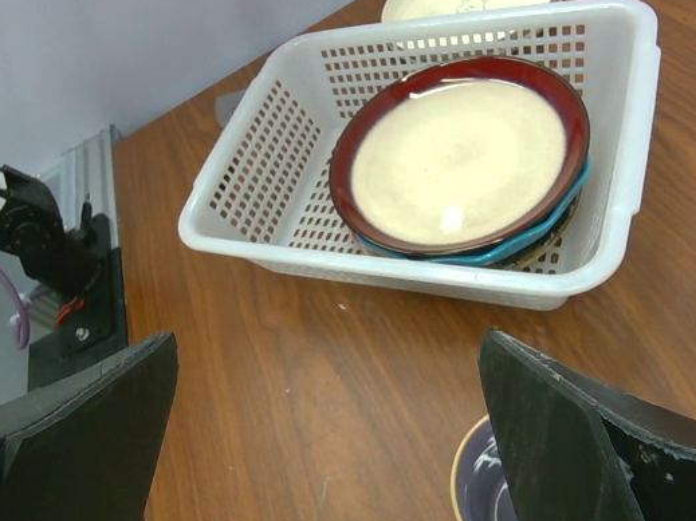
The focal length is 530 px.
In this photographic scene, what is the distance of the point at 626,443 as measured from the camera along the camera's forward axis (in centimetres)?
7.5

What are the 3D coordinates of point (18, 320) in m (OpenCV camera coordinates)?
(-0.393, 0.072, 0.609)

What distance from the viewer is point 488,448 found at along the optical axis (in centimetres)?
26.5

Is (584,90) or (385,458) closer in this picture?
(385,458)

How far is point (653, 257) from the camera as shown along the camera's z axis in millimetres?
401

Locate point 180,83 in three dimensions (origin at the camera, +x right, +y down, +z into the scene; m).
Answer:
(-0.252, -0.266, 0.791)

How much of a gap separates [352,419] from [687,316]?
0.252m

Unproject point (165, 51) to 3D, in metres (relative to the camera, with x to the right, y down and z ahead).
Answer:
(-0.260, -0.298, 0.750)

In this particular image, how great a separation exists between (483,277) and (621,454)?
0.822ft

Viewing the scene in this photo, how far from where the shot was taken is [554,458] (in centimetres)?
9.9

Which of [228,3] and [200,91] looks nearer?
[228,3]

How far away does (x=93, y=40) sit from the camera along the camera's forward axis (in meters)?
0.707

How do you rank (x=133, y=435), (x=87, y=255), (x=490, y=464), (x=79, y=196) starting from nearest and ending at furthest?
1. (x=133, y=435)
2. (x=490, y=464)
3. (x=87, y=255)
4. (x=79, y=196)

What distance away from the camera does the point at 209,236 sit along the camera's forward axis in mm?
456

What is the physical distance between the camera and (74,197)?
72.9cm

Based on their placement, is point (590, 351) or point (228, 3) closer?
point (590, 351)

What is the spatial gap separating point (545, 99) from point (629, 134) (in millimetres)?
96

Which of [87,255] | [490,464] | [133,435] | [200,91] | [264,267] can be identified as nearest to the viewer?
[133,435]

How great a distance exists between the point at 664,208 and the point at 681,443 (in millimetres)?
411

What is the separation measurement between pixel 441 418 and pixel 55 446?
34.0cm

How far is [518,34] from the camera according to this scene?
45.2cm

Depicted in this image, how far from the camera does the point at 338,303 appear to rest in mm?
478

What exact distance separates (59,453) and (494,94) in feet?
1.428
